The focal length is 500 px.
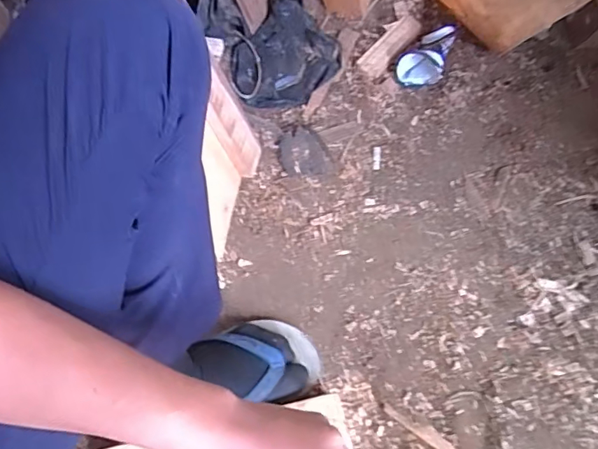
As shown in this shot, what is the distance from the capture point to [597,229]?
68.1 cm

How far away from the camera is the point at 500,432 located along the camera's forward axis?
0.59 m

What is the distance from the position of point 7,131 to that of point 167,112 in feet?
0.32

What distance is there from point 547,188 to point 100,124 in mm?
613

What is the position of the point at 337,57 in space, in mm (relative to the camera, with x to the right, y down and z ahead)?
(56, -244, 728)

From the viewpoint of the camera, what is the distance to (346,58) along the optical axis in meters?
0.75

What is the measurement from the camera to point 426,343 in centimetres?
62.8

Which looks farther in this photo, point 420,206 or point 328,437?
point 420,206

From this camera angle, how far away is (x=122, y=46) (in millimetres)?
301

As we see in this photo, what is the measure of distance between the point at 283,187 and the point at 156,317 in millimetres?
290

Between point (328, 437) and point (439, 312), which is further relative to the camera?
point (439, 312)

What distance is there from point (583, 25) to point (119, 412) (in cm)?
82.1

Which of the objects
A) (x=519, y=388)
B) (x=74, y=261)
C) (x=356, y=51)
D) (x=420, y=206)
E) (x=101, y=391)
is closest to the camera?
(x=101, y=391)

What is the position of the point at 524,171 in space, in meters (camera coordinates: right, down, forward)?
(0.319, -0.075, 0.703)

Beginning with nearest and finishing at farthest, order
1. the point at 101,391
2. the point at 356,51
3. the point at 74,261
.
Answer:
the point at 101,391 < the point at 74,261 < the point at 356,51

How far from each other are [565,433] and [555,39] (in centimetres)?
57.3

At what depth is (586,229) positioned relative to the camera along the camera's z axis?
2.238 ft

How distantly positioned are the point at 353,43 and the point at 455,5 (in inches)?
6.23

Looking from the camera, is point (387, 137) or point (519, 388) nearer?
point (519, 388)

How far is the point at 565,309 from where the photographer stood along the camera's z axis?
2.119ft

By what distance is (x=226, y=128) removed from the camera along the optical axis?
0.60m

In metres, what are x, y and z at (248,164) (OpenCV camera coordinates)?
(-0.069, -0.082, 0.680)

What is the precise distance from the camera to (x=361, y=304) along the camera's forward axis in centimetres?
64.1
